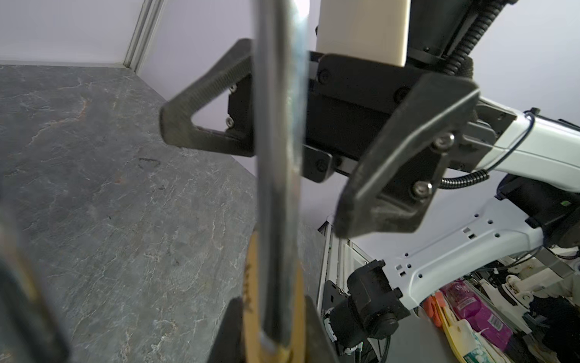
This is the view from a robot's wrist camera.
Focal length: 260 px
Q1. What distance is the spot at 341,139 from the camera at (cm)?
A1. Approximately 15.0 cm.

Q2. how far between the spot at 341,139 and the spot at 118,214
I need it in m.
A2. Roughly 0.362 m in a straight line.

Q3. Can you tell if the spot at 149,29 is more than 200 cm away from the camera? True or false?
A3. False

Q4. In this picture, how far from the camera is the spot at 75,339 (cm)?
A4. Somewhere near 24.6 cm.

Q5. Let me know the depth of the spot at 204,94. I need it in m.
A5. I'd say 0.113 m.

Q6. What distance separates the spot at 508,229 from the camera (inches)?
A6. It's 14.5 in away.

